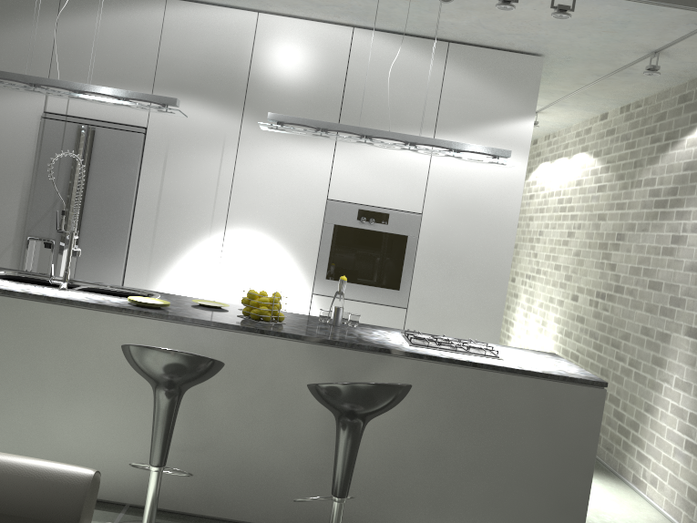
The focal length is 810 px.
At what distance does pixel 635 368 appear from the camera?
6.22 meters

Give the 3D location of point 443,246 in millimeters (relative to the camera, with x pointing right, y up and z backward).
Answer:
(689, 111, -5916)

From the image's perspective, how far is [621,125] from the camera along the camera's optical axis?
23.8ft

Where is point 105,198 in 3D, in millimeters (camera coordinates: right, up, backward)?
(-1757, 457, -5764)

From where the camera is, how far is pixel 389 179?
19.3ft

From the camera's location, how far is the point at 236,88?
5.80 m

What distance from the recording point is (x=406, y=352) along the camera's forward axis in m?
4.02

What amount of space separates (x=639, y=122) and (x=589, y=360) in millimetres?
2095

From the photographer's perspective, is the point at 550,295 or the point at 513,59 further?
the point at 550,295

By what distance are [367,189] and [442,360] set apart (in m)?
2.13

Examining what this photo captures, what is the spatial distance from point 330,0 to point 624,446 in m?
3.93

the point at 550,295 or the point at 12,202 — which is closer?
the point at 12,202

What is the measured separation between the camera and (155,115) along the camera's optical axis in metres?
5.79

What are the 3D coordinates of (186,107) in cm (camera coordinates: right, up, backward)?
(-118, 112, -580)

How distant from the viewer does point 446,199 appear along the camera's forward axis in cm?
590

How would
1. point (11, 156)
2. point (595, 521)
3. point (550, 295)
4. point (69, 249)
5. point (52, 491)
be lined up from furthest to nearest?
point (550, 295)
point (11, 156)
point (595, 521)
point (69, 249)
point (52, 491)

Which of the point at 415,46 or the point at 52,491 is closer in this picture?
the point at 52,491

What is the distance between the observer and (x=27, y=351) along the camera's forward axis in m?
3.95

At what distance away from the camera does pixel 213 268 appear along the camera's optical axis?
19.2 feet

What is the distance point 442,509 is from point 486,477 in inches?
10.6

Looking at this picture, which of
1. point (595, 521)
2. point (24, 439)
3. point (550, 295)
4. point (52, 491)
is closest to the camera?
point (52, 491)

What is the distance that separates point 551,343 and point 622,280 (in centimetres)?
177

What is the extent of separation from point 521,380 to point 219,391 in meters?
1.50
